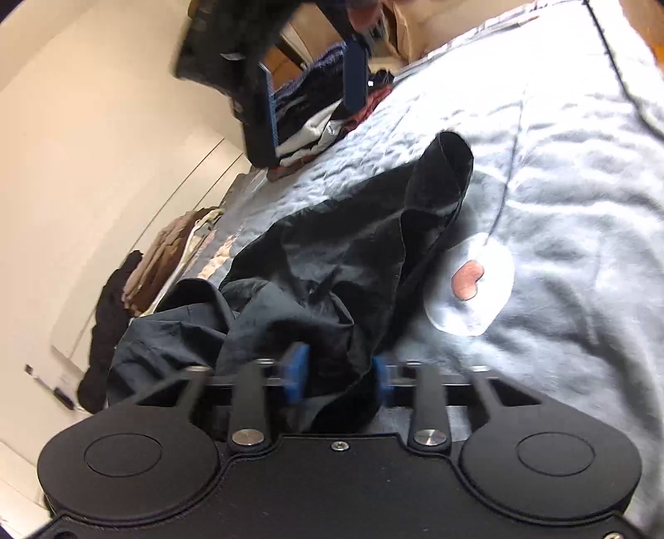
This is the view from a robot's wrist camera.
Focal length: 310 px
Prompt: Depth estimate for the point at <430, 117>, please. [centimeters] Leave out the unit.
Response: 34.0

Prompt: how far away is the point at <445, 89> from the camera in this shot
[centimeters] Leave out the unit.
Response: 37.2

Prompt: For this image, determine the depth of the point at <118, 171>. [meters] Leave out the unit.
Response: 1.430

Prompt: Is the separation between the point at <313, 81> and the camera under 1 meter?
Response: yes

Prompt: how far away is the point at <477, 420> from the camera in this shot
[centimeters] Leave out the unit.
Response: 6.8

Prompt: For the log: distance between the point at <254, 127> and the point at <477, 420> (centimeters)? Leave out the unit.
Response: 13.8

